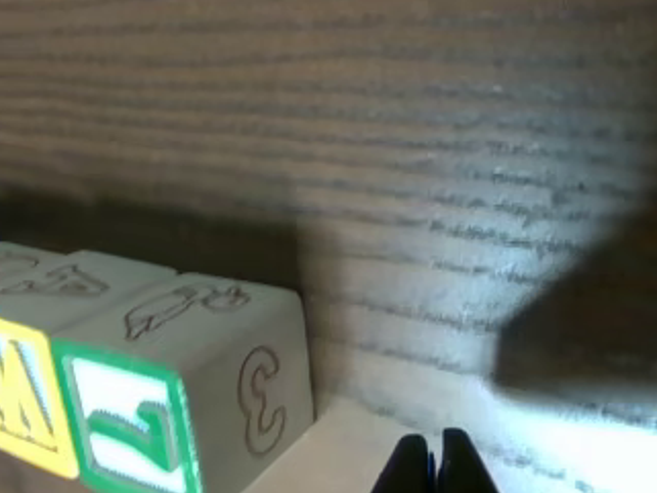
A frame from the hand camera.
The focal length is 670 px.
From point <553, 434>, how far is point <465, 346> in inches? Tell me briefly. Estimated: 0.8 inches.
Estimate how far from the lens point <553, 434> is. In inches, please. Tell me briefly. Roughly 4.0 inches from the viewpoint.
What is the distance between the camera and point <531, 226> in inches? Tell me briefly. Approximately 3.7 inches.
How far into the scene is point <414, 449>, counting from the camera in inches? Tell me briefly. Looks like 3.3 inches.
